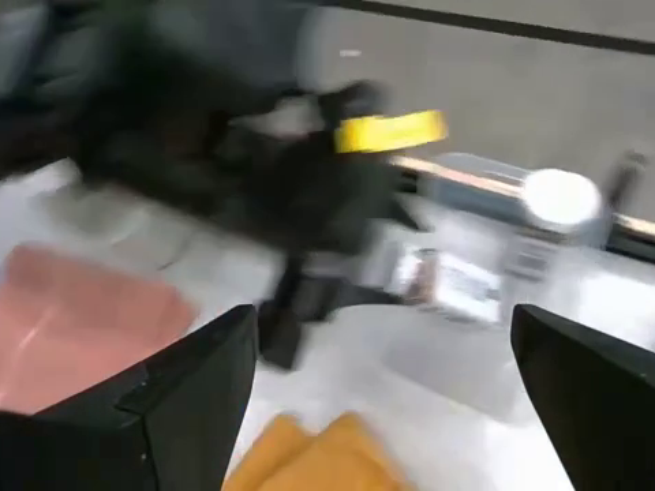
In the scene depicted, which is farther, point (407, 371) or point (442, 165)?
point (442, 165)

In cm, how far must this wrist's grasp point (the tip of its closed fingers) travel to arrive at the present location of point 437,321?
30.6

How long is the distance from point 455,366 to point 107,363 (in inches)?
12.94

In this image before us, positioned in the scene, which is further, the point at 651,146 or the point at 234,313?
the point at 651,146

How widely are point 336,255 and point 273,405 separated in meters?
0.216

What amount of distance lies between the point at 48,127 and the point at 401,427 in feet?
1.055

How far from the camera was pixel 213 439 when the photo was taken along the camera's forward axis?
0.080 metres

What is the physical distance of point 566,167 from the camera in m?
1.356

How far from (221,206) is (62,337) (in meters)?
0.331

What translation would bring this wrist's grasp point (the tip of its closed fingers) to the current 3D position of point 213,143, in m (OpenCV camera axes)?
(-0.066, -0.064, 0.091)

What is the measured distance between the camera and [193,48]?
163 millimetres

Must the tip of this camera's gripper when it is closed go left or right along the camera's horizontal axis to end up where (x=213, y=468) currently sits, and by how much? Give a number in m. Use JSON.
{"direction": "left", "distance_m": 0.037}

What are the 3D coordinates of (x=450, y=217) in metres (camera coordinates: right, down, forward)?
(0.125, -0.028, 0.440)

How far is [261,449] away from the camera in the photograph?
0.374 meters

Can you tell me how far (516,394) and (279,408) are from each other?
204 mm

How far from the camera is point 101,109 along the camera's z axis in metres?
0.194

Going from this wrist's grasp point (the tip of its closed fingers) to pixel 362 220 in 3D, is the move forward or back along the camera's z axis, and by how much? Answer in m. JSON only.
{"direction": "forward", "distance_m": 0.114}

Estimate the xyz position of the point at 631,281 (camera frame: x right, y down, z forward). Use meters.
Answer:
(0.268, 0.032, 0.374)

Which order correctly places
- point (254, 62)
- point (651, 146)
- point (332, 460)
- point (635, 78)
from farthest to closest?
point (635, 78)
point (651, 146)
point (332, 460)
point (254, 62)

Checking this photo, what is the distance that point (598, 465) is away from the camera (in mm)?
73

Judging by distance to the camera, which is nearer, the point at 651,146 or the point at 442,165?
the point at 442,165

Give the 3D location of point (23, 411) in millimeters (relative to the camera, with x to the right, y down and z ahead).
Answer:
(-292, 160, 437)

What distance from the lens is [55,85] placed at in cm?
19.8

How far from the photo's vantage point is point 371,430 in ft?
1.213

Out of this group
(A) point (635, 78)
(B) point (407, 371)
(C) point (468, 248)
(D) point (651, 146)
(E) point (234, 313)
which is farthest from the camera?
(A) point (635, 78)

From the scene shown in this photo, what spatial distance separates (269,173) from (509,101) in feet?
4.955

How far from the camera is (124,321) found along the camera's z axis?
45.4 centimetres
